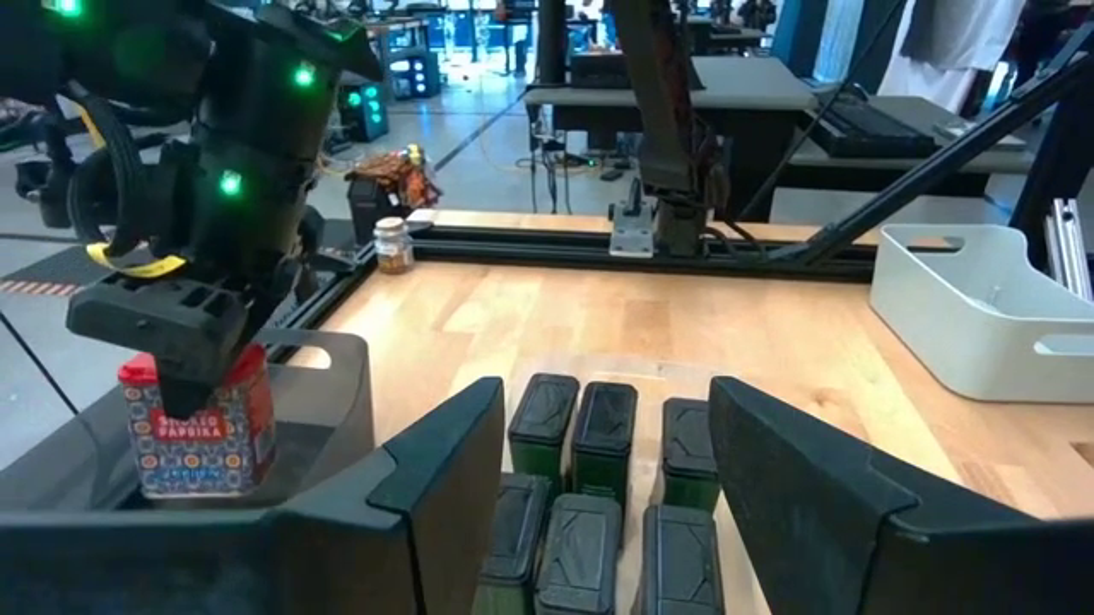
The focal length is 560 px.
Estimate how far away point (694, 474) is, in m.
0.267
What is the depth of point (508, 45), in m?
4.761
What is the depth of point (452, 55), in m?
4.916
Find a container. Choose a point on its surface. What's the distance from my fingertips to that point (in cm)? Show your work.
Where the fingertips would meet: pixel (603, 409), depth ≈ 11.0 cm
Container: pixel (575, 586), depth ≈ 21.5 cm
Ahead = object depth − fingertip depth = 21.5 − 11.0 = 10.5 cm
Right of the fingertips ≈ -0.1 cm
Down from the fingertips ≈ 8.8 cm
Distance = √(ahead² + right² + down²) = √(10.5² + (-0.1)² + 8.8²) = 13.7 cm
